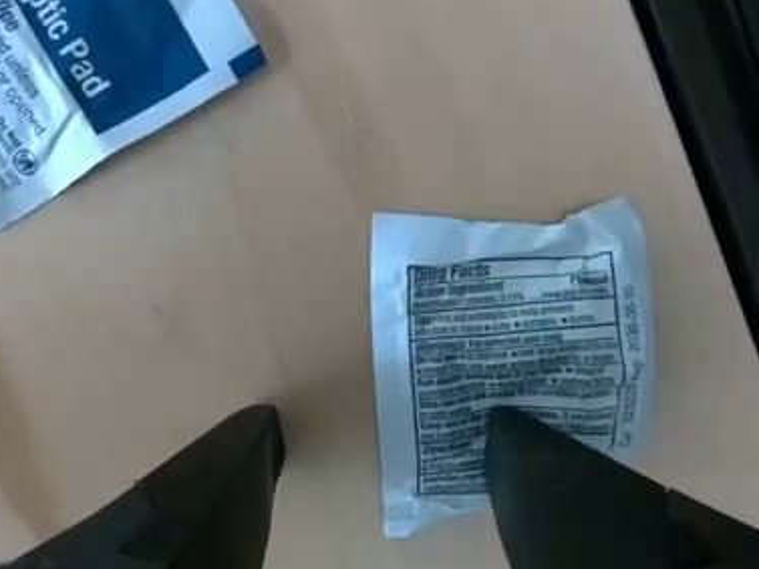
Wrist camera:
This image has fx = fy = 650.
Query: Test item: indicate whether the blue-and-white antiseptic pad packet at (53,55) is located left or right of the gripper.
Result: Left, judging by the image.
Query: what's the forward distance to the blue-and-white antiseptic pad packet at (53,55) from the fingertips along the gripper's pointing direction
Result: Estimated 0.6 cm.
